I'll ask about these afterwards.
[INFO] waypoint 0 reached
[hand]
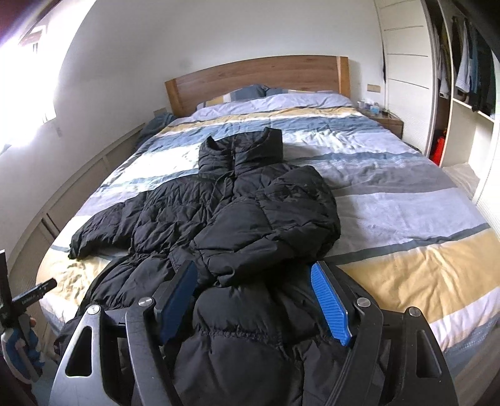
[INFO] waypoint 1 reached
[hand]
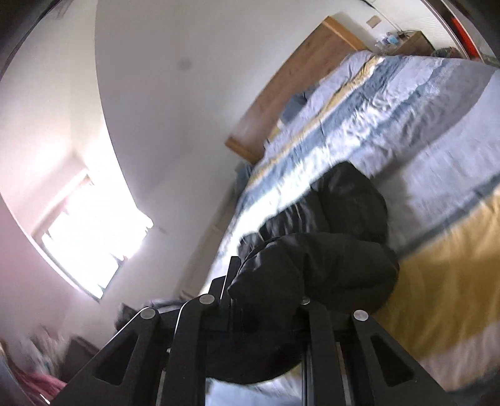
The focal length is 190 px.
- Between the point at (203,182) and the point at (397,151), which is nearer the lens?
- the point at (397,151)
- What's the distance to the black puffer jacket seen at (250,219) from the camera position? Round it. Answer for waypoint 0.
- ~32 centimetres
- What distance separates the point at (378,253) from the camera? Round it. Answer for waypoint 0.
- ~32 centimetres
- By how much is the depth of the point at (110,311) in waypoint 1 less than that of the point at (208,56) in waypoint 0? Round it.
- 35 centimetres
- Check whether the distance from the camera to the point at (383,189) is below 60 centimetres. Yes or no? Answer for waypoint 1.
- yes
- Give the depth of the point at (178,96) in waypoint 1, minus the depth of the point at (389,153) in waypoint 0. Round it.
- 100 centimetres
